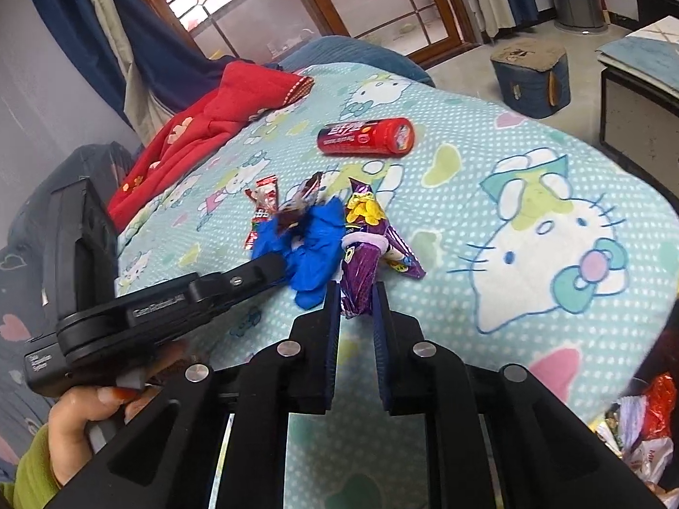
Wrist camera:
Operator: Can you estimate how wide the small red can at (386, 137) actually is? Round it.
Robot: about 3cm
